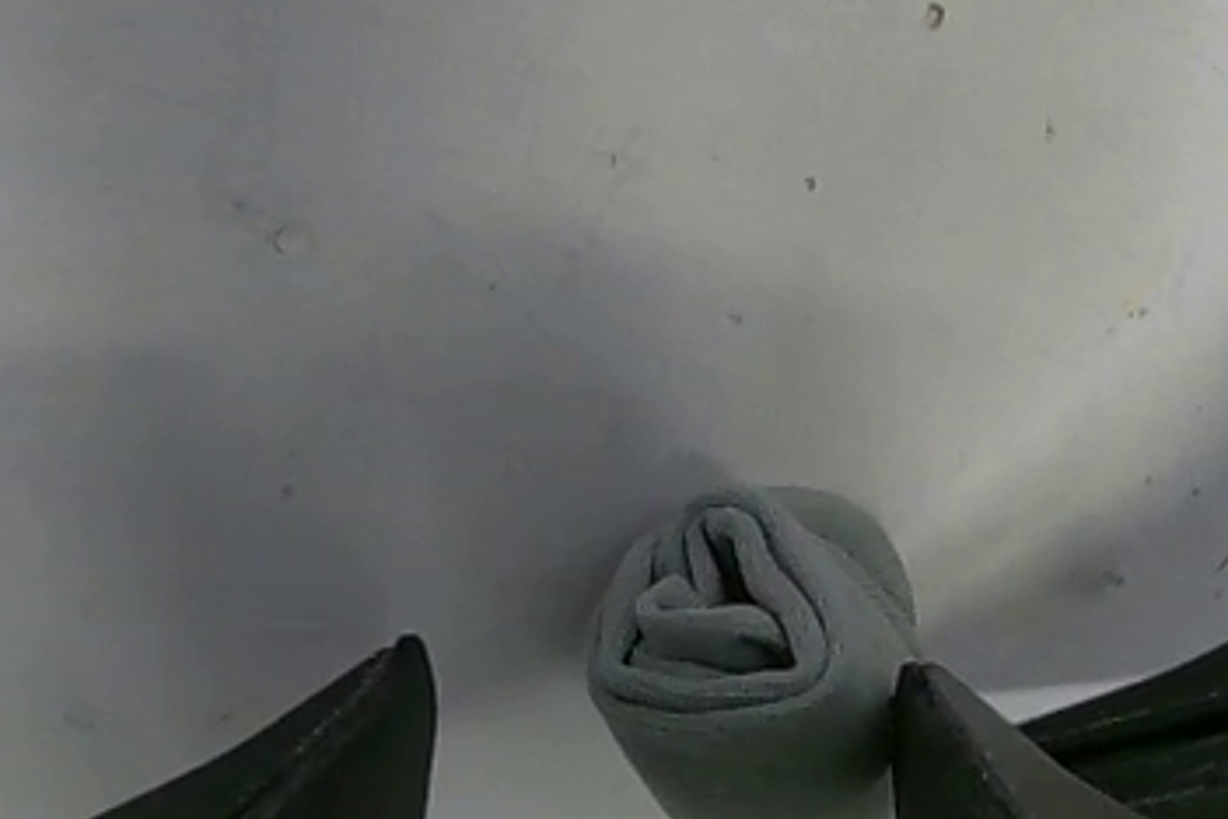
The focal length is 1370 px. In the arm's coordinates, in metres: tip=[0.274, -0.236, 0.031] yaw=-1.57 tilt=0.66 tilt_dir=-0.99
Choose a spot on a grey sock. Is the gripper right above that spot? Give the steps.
Grey sock: pixel (757, 621)
Spot straight below the gripper: (659, 684)
Offset right in the picture ≈ 0.012 m
Offset up in the picture ≈ 0.004 m
Picture right, in the arm's axes = (cos(yaw), sin(yaw)) = (cos(-1.57), sin(-1.57)) = (0.001, -1.000)
Picture up, in the arm's axes = (-sin(yaw), cos(yaw)) = (1.000, 0.001)
Move = offset right · picture right + offset up · picture up = 0.012 · (0.001, -1.000) + 0.004 · (1.000, 0.001) = (0.004, -0.012) m
Goal = tip + move = (0.274, -0.236) + (0.004, -0.012) = (0.278, -0.248) m
Distance to move = √(0.004² + (-0.012)²) = 0.013 m
Lined up (within 0.02 m)? 0.013 < 0.02, so yes
